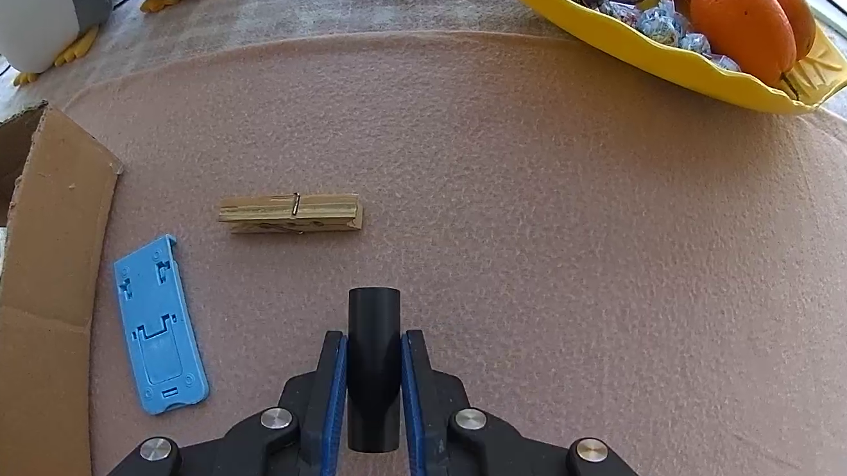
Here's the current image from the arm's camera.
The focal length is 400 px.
If the picture loses rows of pixels from its bottom, does the short black cylinder @ x=375, y=308 outlast the wooden clothespin?
1. yes
2. no
2
To spot the flat blue plastic stand @ x=160, y=328 near the end of an edge-to-edge sweep of the photo, should the sweep begin at the right or left edge?
1. right
2. left
1
To put the wooden clothespin at the image centre by turning the camera, should the camera turn left or right?
1. left
2. right
1
Which way should the wooden clothespin be pushed to move it toward the nearest side edge of the photo, left or right?
1. left
2. right
1
